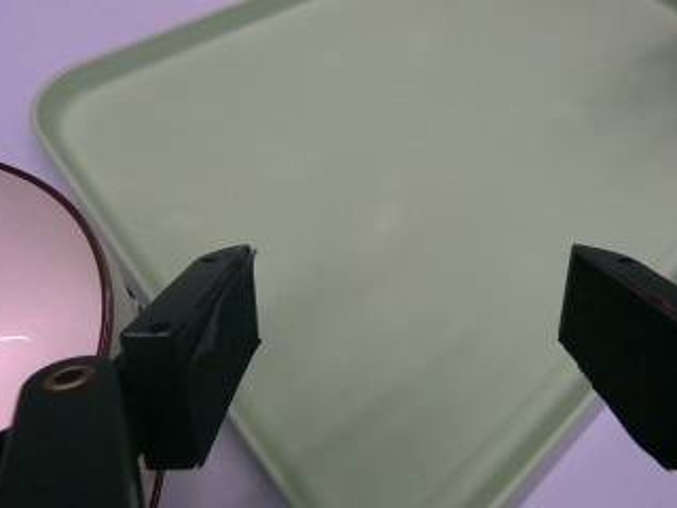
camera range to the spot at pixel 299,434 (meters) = 0.162
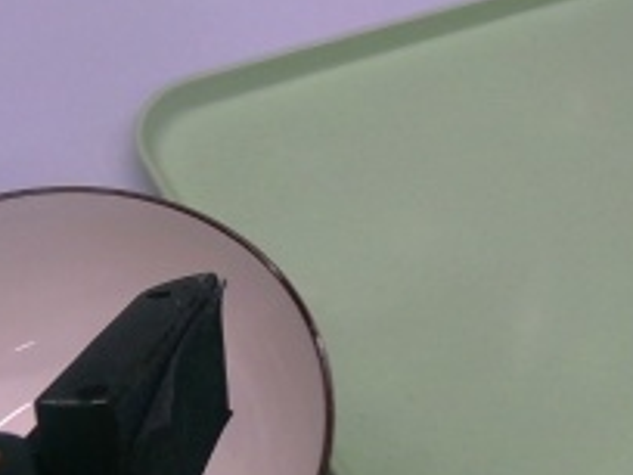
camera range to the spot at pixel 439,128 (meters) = 0.304
